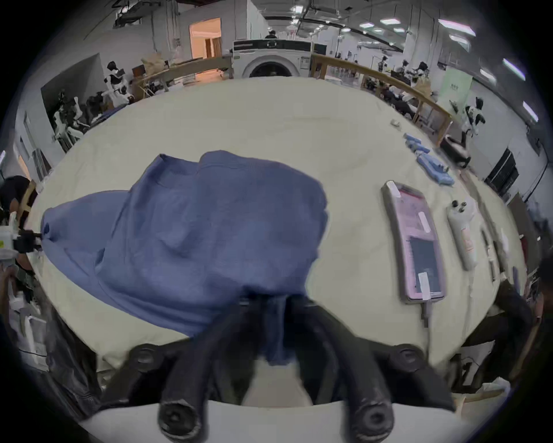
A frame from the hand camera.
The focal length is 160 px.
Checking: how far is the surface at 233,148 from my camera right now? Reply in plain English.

I'd estimate 23.2 cm.

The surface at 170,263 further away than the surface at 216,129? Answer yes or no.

no

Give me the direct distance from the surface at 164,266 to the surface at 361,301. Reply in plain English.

About 16.7 cm, straight-line.

